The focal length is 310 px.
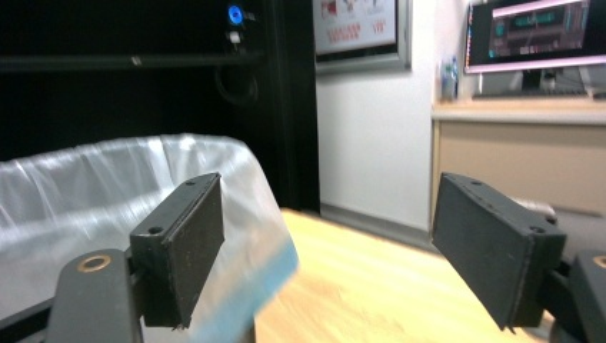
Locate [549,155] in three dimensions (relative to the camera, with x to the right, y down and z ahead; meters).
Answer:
(0.989, -0.069, 1.227)

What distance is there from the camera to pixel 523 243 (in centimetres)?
6.5

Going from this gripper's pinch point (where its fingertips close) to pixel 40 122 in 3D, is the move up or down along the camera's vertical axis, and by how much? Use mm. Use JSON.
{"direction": "up", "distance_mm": 177}

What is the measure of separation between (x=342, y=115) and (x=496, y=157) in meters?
0.827

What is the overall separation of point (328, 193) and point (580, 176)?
126.7 centimetres

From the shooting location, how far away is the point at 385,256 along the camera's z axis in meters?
0.564

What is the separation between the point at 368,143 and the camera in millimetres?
1774

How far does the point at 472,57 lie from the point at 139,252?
2022 mm

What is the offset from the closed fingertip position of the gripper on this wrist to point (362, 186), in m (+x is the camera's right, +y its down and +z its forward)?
(0.357, 0.077, 1.762)

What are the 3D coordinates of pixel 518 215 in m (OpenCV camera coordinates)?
(0.050, 0.010, 0.072)

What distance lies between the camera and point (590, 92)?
150.5cm

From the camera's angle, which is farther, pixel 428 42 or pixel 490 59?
pixel 490 59

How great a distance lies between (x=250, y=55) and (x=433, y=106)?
3.106 ft

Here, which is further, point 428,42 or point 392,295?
point 428,42

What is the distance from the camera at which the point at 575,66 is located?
1459mm

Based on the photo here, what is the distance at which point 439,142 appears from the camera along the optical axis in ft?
4.999

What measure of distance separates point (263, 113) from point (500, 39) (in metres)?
1.309

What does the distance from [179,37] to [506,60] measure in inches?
64.14

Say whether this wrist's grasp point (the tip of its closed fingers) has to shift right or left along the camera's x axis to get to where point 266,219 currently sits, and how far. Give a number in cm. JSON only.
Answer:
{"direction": "left", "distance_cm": 3.3}

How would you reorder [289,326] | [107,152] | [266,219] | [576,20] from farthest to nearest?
[576,20], [289,326], [107,152], [266,219]

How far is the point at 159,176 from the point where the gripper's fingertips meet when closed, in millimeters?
288

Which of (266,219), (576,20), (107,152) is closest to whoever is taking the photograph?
(266,219)

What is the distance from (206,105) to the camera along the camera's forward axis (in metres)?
1.522

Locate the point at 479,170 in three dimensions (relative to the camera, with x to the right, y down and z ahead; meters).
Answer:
(0.823, -0.007, 1.428)

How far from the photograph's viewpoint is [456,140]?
4.806 ft

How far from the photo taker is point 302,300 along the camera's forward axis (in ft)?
1.547

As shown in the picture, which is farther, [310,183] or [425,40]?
[310,183]
